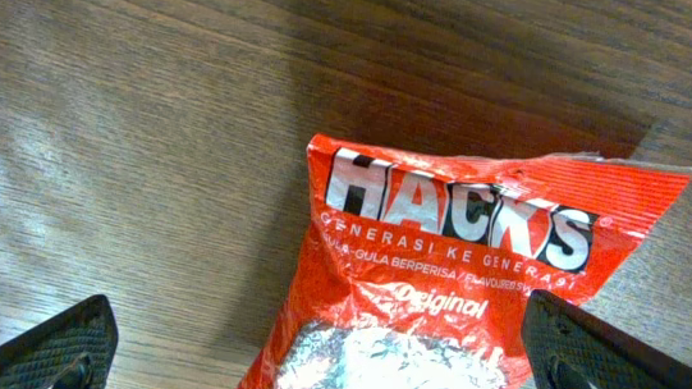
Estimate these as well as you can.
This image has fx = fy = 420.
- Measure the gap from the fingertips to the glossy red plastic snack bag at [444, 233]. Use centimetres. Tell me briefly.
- 4.7 centimeters from the fingertips.
